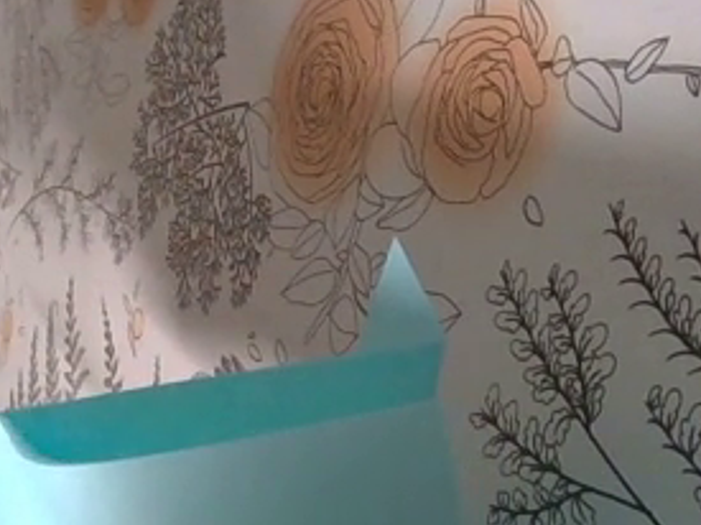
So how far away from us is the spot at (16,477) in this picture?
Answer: I'd say 9.6 centimetres.
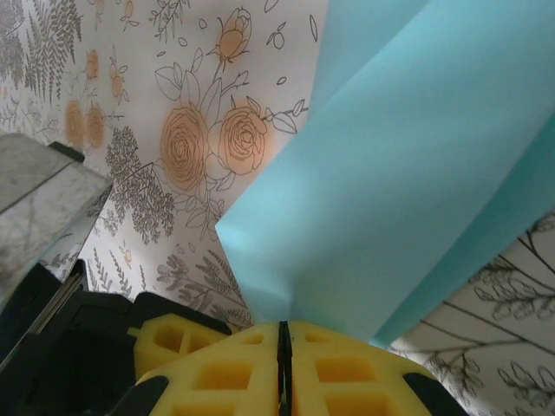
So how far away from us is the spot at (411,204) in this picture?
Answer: I'd say 7.9 centimetres.
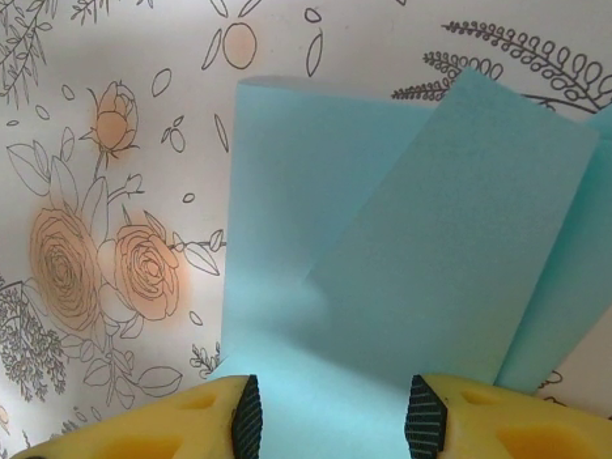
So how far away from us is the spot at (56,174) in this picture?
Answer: I'd say 15.3 centimetres.
